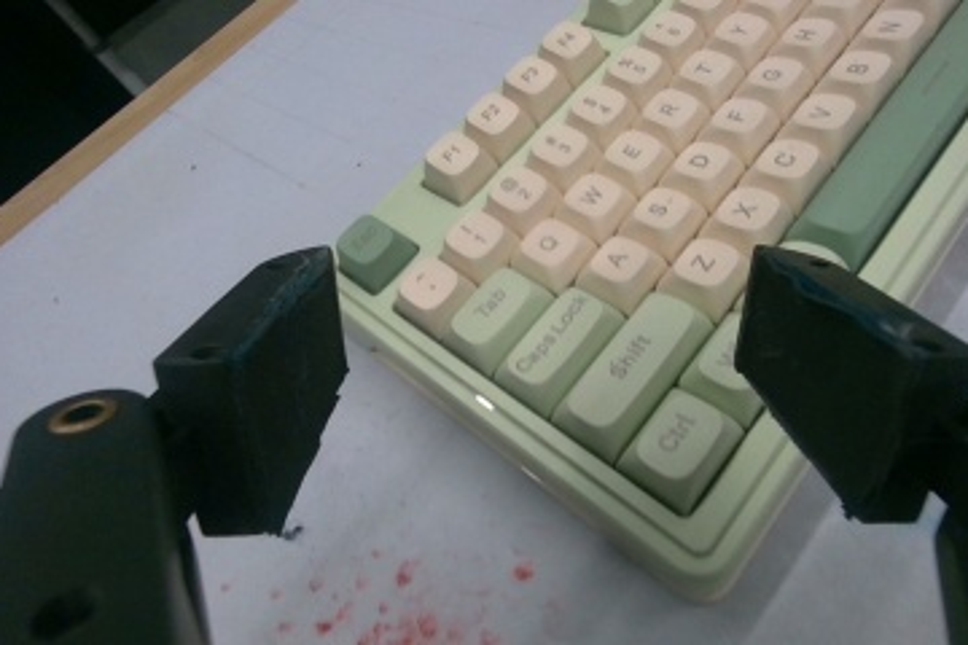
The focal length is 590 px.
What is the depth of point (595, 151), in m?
0.170
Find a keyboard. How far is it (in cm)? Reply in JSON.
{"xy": [705, 127], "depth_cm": 16.3}
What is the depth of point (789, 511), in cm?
13.3
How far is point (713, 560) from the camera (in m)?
0.116
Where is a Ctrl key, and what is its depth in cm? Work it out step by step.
Location: (676, 458)
Endpoints: (651, 490), (714, 406)
Size in the image = sqrt((714 - 651)^2 + (490 - 406)^2) = 105 px
Actual size: about 2.2 cm
Depth = focal length * actual size / size in the image = 590 * 2.2 / 105 = 12.4 cm
